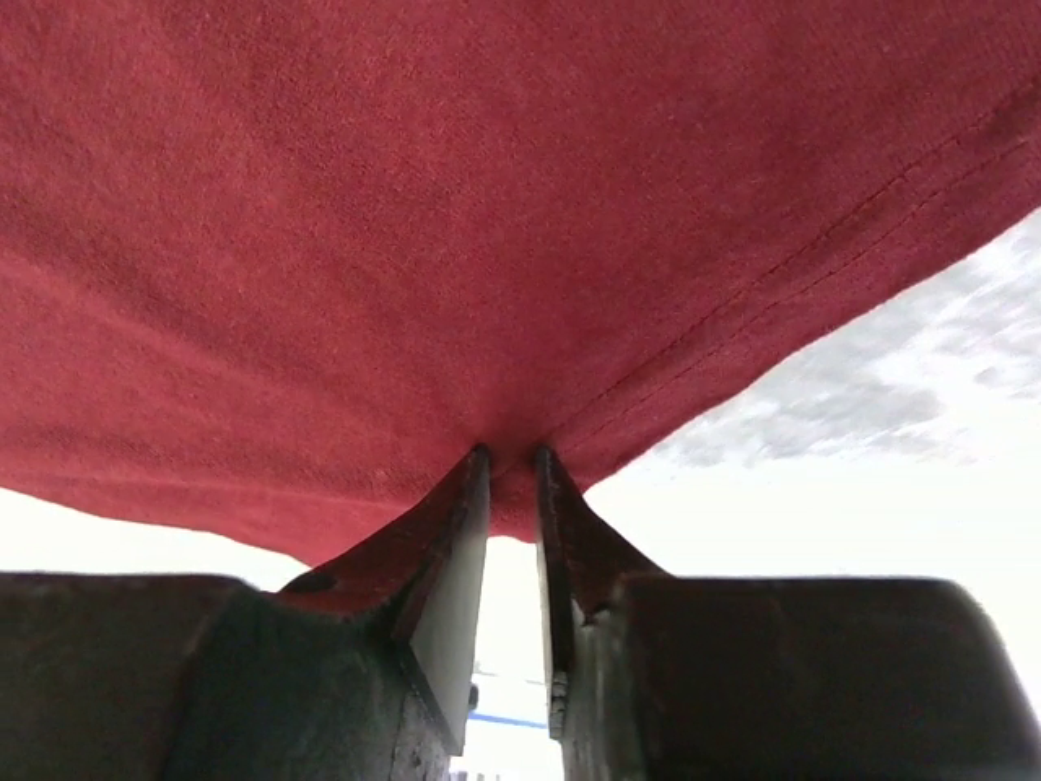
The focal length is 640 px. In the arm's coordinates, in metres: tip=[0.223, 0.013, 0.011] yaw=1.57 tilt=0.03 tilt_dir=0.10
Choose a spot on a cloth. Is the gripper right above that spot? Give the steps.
Cloth: at (327, 244)
Going straight down, the gripper lands at: (510, 461)
Error right in the picture ≈ -0.029 m
Error up in the picture ≈ 0.058 m
Picture right, in the arm's axes = (cos(yaw), sin(yaw)) = (cos(1.57), sin(1.57)) = (0.001, 1.000)
Picture up, in the arm's axes = (-sin(yaw), cos(yaw)) = (-1.000, 0.001)
Move = error right · picture right + error up · picture up = -0.029 · (0.001, 1.000) + 0.058 · (-1.000, 0.001) = (-0.058, -0.029) m
New position = tip + move = (0.223, 0.013) + (-0.058, -0.029) = (0.165, -0.016) m
Length of the move = √((-0.058)² + (-0.029)²) = 0.065 m
Lined up (within 0.02 m)? 0.065 ≥ 0.02, so no
